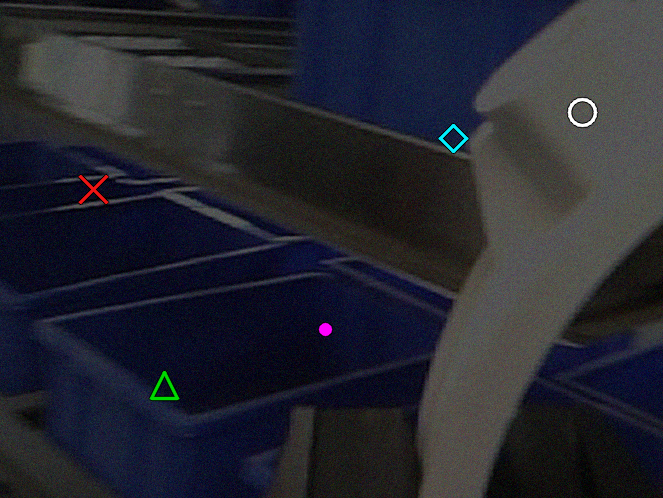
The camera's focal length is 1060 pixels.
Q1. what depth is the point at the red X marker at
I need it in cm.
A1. Maybe 210.9 cm.

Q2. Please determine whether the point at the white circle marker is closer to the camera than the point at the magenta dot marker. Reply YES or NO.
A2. YES.

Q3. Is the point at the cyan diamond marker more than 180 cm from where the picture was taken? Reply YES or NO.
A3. NO.

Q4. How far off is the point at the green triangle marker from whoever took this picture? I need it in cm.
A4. The camera is 157.9 cm from the point at the green triangle marker.

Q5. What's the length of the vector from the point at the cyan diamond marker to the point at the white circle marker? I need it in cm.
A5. Looks like 69.4 cm.

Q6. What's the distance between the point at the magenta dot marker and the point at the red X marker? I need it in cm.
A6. It's about 63.3 cm.

